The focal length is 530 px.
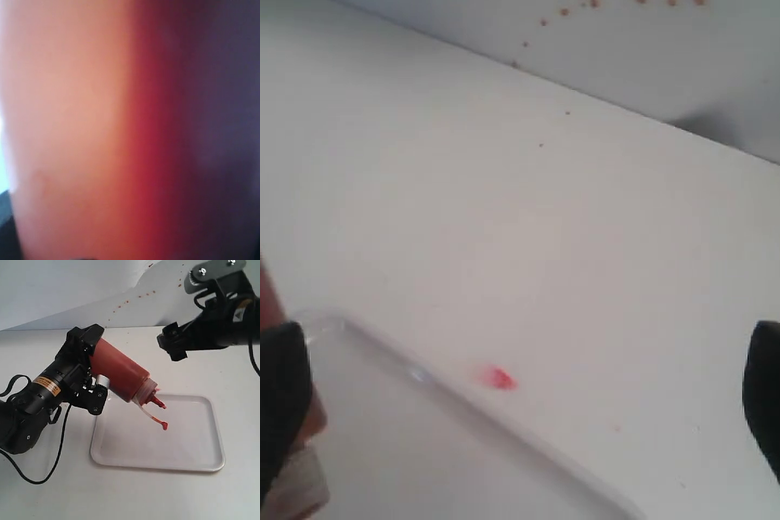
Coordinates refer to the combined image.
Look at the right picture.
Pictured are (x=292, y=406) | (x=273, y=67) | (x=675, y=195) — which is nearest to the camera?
(x=292, y=406)

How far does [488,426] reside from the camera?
0.330m

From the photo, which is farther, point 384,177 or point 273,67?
point 273,67

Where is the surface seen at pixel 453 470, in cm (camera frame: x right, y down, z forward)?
(-3.9, 12.2, 31.7)

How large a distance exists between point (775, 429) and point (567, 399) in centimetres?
24.3

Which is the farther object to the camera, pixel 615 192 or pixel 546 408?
pixel 615 192

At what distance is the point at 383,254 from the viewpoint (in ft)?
1.293

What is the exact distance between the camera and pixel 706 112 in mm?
467

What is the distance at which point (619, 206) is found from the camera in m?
0.440

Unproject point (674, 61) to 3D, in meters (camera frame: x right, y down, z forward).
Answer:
(0.128, -0.164, 0.440)

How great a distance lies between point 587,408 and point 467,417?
0.076 m

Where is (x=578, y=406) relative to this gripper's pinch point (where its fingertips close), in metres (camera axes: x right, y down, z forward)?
(0.036, 0.064, 0.223)

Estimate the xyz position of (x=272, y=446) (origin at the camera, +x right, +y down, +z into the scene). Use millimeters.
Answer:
(-49, 36, 107)

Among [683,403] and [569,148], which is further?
[569,148]

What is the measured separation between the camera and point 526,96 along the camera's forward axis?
0.510 meters

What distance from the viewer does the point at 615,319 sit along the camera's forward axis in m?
0.380

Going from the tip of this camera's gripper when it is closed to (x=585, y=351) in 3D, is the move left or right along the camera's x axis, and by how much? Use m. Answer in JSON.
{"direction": "right", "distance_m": 0.043}

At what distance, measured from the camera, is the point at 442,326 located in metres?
0.366

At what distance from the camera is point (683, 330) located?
38.0 cm

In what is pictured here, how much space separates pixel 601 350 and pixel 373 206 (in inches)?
8.15

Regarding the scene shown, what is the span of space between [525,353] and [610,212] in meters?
0.145

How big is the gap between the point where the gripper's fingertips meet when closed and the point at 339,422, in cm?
24.2

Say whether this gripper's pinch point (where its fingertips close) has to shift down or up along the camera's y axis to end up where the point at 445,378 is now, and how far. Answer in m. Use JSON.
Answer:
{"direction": "down", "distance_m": 0.047}

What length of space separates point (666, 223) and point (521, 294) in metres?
0.139

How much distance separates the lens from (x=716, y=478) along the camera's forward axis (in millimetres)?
328

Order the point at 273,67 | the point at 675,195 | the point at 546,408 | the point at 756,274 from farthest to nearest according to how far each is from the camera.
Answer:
1. the point at 273,67
2. the point at 675,195
3. the point at 756,274
4. the point at 546,408

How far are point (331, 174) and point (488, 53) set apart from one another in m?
0.199
